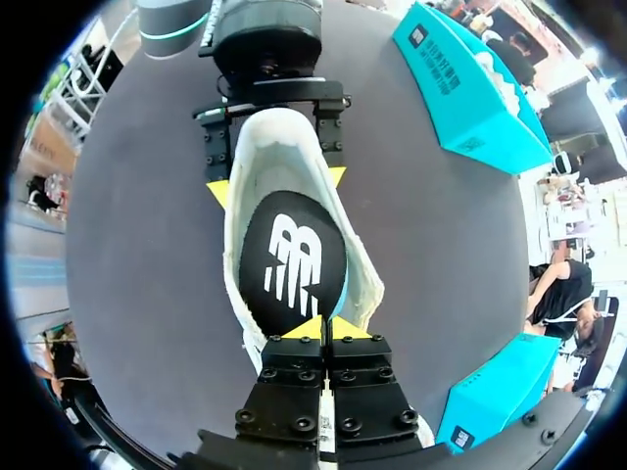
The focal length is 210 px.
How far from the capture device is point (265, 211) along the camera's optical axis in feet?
0.40

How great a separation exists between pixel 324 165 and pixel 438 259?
21.2 centimetres

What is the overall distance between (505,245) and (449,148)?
9.01 inches

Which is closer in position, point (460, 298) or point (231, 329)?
point (231, 329)

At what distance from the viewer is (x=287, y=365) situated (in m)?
0.07

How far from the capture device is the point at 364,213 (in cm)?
22.9

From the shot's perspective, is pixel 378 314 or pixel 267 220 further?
pixel 378 314

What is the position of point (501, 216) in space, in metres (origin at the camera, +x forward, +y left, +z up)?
(0.305, -0.349, 0.049)

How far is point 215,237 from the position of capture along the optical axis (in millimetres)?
188

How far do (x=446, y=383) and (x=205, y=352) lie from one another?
362 millimetres

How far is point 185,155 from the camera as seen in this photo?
18.4cm

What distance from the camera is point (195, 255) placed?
181 millimetres

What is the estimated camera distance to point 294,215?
0.12 metres

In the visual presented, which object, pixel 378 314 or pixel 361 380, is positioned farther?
pixel 378 314

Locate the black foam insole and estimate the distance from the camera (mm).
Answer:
(292, 258), 119 mm

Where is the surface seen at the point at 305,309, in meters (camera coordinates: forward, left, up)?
(0.119, 0.014, -0.041)

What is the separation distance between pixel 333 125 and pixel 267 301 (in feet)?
0.47

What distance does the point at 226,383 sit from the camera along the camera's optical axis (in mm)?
173
